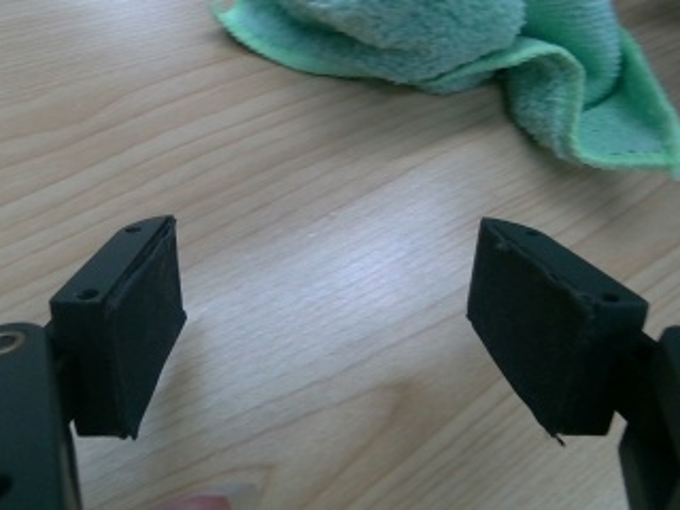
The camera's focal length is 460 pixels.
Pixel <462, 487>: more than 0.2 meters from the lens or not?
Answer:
No
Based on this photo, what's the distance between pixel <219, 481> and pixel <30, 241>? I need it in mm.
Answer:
I'd say 84 millimeters.
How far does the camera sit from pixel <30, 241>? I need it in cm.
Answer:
Roughly 12.2 centimeters.
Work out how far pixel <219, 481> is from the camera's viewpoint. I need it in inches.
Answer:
Looks like 4.1 inches.
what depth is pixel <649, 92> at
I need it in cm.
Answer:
The camera is 16.6 centimeters from pixel <649, 92>.
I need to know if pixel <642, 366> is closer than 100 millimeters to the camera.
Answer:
Yes
